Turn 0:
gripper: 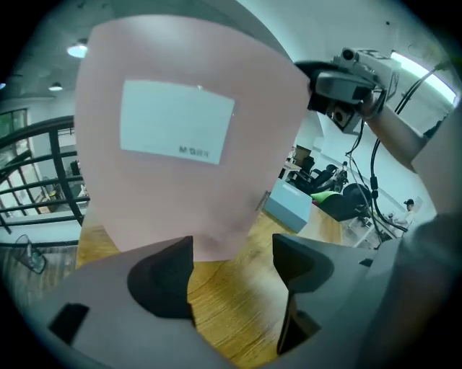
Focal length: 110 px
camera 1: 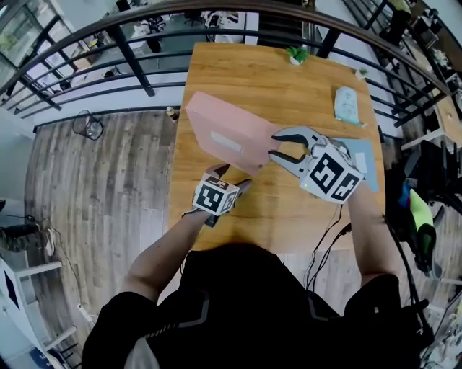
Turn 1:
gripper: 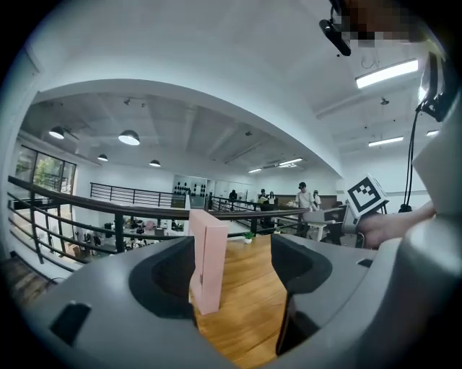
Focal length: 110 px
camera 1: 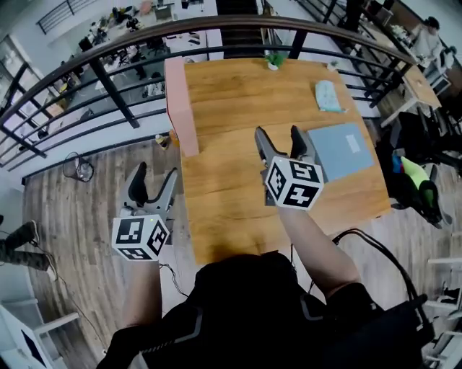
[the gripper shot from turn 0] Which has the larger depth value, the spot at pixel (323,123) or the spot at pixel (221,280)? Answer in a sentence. That would be the spot at pixel (323,123).
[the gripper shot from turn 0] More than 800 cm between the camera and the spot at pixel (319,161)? No
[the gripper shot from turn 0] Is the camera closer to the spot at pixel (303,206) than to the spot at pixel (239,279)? No
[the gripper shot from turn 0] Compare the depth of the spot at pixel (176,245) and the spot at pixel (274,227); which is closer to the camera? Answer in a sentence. The spot at pixel (176,245) is nearer.
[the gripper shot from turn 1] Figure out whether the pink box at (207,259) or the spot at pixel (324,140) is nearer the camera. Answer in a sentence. The nearer one is the pink box at (207,259).
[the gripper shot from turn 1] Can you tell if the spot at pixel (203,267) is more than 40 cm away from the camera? No
